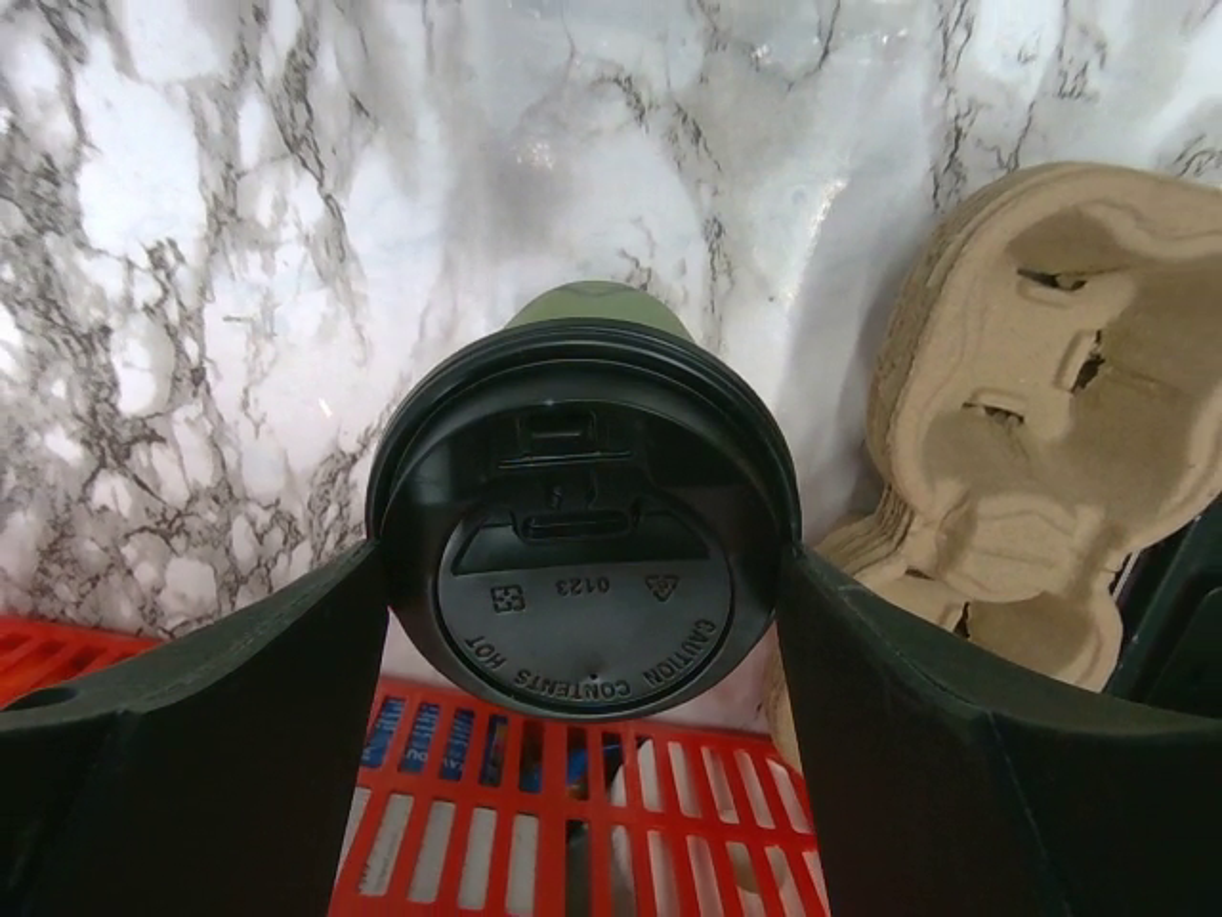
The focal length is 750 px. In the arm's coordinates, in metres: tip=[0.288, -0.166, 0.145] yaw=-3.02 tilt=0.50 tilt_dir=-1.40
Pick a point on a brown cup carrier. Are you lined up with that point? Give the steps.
Brown cup carrier: pixel (1045, 419)
Spot straight below the gripper: (584, 561)
Offset right in the picture ~ 0.148 m
Offset up in the picture ~ -0.006 m (measured parallel to the ground, though from here the point appears above the landing spot)
Picture right, in the arm's axes = (cos(yaw), sin(yaw)) = (cos(-3.02), sin(-3.02)) = (-0.993, -0.121)
Picture up, in the arm's axes = (-sin(yaw), cos(yaw)) = (0.121, -0.993)
Move = offset right * picture right + offset up * picture up = 0.148 * (-0.993, -0.121) + (-0.006) * (0.121, -0.993) = (-0.148, -0.012) m
New position = tip + move = (0.288, -0.166) + (-0.148, -0.012) = (0.140, -0.178) m
Distance to move = sqrt((-0.148)**2 + (-0.012)**2) = 0.148 m
Lined up (within 0.02 m)? 0.148 >= 0.02, so no
